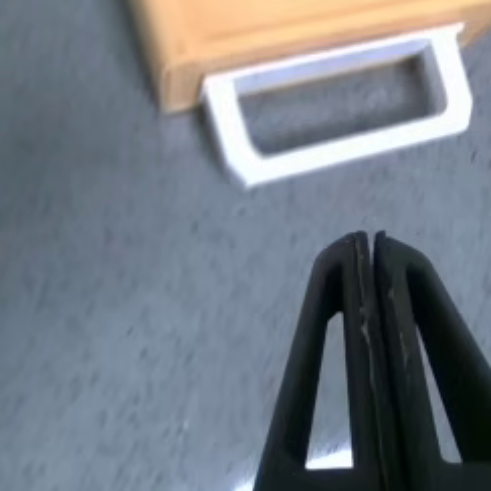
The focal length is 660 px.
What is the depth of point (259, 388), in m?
0.381
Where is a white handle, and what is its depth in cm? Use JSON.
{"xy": [257, 168], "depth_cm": 34.2}
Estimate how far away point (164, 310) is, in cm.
36.8
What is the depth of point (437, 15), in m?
0.338
